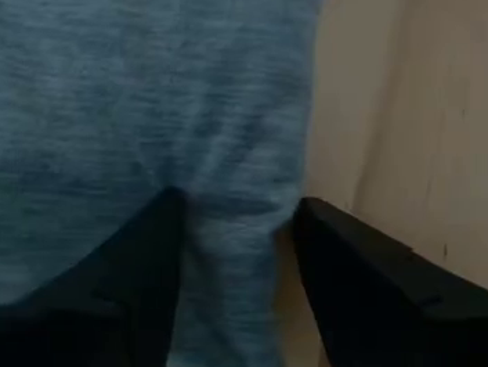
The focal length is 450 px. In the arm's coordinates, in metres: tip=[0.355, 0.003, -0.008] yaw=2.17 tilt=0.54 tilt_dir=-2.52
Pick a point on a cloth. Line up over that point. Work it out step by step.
Cloth: pixel (232, 233)
Going straight down, the gripper lands at: (249, 219)
Error right in the picture: about -0.004 m
Error up in the picture: about -0.003 m
Picture right, in the arm's axes = (cos(yaw), sin(yaw)) = (cos(2.17), sin(2.17)) = (-0.564, 0.826)
Picture up, in the arm's axes = (-sin(yaw), cos(yaw)) = (-0.826, -0.564)
Move = error right * picture right + error up * picture up = -0.004 * (-0.564, 0.826) + (-0.003) * (-0.826, -0.564) = (0.005, -0.002) m
New position = tip + move = (0.355, 0.003) + (0.005, -0.002) = (0.360, 0.001) m
Length of the move = sqrt(0.005^2 + (-0.002)^2) = 0.005 m
Lined up to begin with (within 0.02 m)? 0.005 < 0.02, so yes
